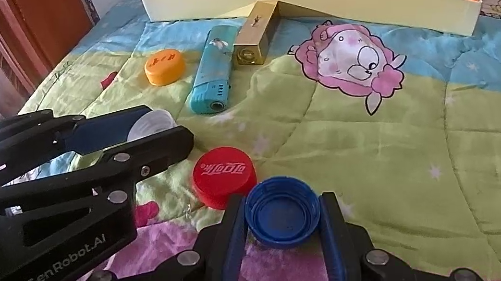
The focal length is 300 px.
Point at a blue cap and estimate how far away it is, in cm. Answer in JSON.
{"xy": [282, 218], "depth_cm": 11.6}
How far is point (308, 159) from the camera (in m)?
0.145
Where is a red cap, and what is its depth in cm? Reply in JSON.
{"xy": [223, 177], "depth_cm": 13.1}
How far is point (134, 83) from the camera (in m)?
0.200
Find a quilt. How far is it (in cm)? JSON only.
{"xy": [455, 126], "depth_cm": 14.9}
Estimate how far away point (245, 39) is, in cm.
19.1
